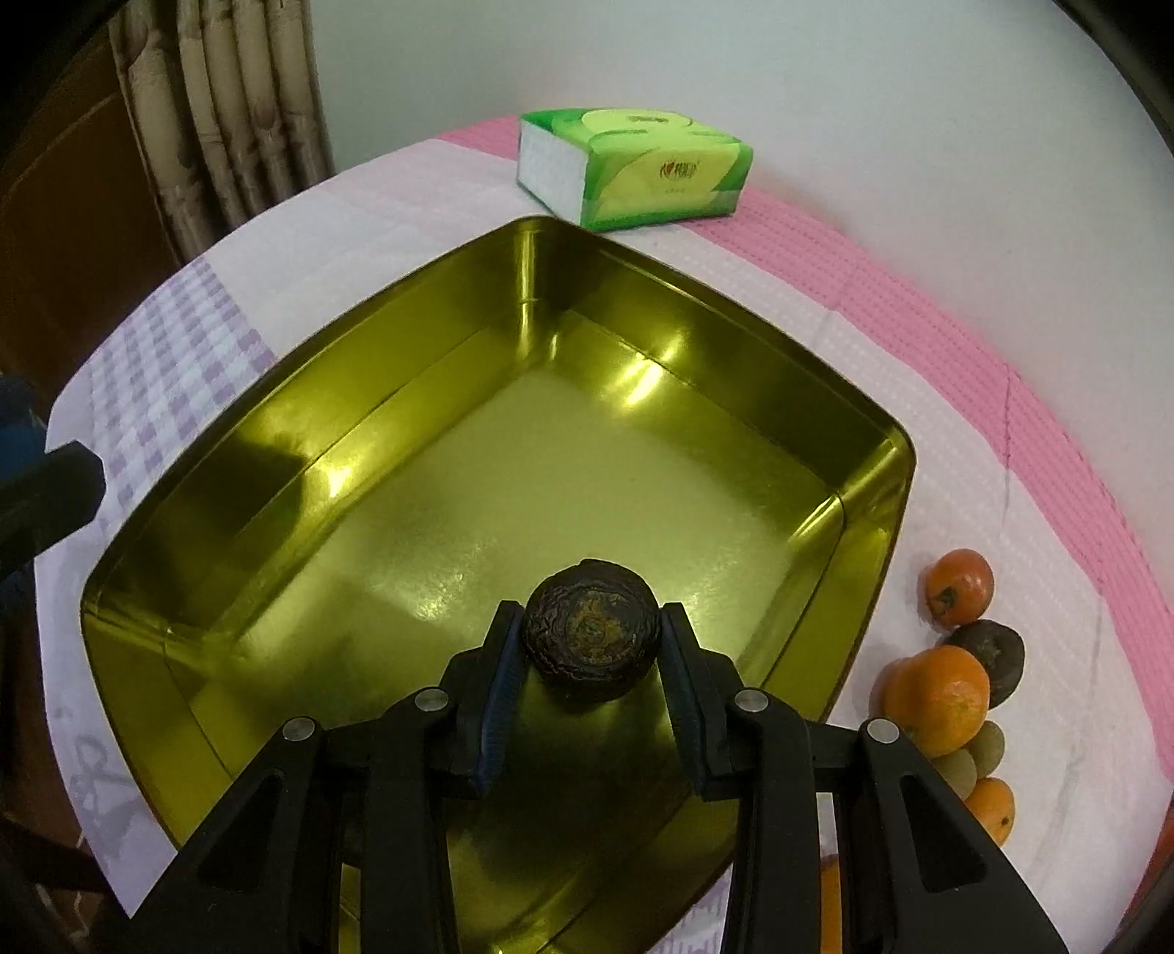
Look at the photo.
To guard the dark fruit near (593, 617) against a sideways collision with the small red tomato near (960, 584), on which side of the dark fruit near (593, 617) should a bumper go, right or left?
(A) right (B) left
(A) right
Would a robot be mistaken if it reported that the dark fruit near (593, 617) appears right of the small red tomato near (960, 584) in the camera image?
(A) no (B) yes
(B) yes
